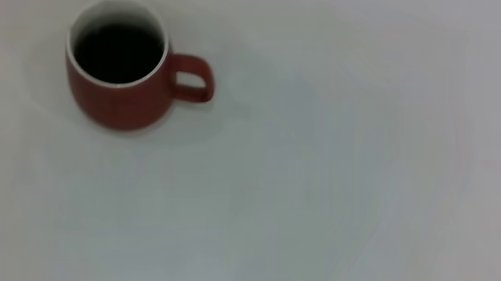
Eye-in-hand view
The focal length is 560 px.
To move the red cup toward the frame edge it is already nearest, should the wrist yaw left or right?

Right

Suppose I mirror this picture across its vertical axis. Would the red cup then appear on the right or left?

Right

